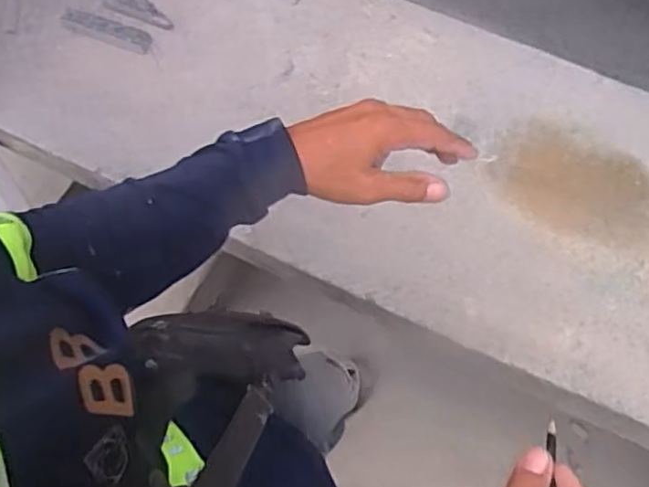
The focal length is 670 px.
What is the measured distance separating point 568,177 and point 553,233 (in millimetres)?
79

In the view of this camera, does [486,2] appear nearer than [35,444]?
No

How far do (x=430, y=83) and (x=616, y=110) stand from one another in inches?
9.96

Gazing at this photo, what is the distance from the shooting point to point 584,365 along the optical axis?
2.464ft

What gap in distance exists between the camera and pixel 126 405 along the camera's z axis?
31.2 cm

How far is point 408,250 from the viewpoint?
2.681ft

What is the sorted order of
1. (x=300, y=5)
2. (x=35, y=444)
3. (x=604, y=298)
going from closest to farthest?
(x=35, y=444), (x=604, y=298), (x=300, y=5)

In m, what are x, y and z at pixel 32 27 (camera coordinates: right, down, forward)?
(-0.419, -0.313, 1.015)

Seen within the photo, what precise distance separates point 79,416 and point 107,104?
0.749 meters

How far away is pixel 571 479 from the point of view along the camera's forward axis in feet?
1.497

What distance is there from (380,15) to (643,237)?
1.554ft

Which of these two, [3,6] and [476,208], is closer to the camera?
[476,208]

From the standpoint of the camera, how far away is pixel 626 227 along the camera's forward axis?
794mm

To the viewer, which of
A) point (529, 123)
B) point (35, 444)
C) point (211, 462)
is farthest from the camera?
point (529, 123)

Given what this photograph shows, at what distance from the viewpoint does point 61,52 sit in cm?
98.9

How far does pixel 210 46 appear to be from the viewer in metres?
0.964

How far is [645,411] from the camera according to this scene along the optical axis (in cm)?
72.4

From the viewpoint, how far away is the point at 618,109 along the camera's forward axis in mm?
848

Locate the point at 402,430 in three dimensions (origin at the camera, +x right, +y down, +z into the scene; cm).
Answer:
(17.3, 41.1, 146.6)

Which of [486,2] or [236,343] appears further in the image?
[486,2]

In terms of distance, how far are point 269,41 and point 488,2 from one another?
0.310 metres

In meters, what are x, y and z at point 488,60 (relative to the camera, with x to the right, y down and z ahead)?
(0.228, -0.253, 0.899)

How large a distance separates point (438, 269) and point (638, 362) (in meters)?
0.256
